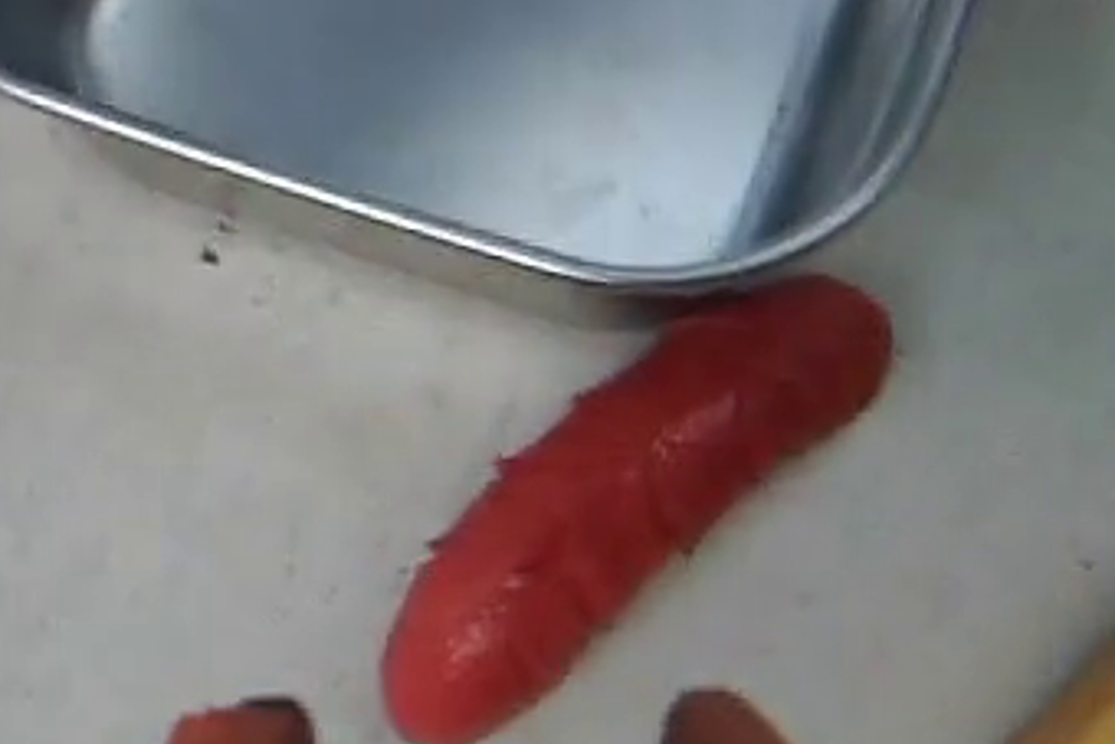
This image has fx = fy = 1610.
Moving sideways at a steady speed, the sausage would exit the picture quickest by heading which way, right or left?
right
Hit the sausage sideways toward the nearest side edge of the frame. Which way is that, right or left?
right
